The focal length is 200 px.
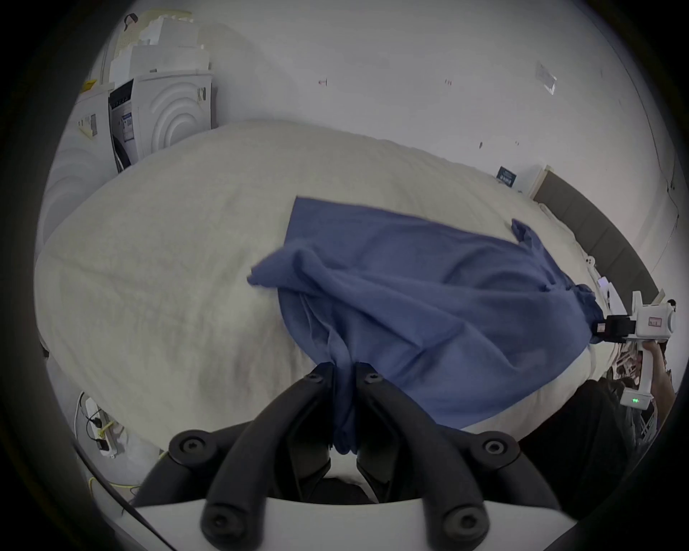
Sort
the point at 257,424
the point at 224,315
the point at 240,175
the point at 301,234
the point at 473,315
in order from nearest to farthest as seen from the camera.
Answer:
1. the point at 257,424
2. the point at 224,315
3. the point at 473,315
4. the point at 301,234
5. the point at 240,175

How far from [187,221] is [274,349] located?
203mm

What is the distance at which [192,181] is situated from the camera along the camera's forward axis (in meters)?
0.269

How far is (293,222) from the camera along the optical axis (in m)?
0.229

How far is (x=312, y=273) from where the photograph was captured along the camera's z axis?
0.150 metres

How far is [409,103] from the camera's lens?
79.9 centimetres

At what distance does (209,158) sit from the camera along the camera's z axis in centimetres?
34.5

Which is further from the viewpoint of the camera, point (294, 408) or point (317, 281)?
point (317, 281)

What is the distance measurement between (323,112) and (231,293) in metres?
1.137

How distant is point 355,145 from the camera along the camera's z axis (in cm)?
59.0

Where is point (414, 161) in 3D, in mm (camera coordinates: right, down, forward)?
(239, -394, 602)

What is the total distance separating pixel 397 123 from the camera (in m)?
0.891

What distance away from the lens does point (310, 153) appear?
16.76 inches

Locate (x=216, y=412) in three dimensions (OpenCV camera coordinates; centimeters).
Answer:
(-8.4, 9.0, 9.7)

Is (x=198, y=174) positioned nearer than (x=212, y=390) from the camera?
No

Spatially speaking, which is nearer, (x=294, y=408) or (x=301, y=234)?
(x=294, y=408)

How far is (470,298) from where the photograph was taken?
0.627 ft

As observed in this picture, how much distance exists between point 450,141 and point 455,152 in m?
0.082

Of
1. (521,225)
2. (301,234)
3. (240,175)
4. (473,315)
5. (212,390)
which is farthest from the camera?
(521,225)

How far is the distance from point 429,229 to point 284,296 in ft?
0.723

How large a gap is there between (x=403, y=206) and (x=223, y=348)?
1.051 feet

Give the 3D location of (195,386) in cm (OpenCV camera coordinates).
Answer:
(-10.4, 7.7, 10.2)

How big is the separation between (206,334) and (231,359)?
0.098 feet
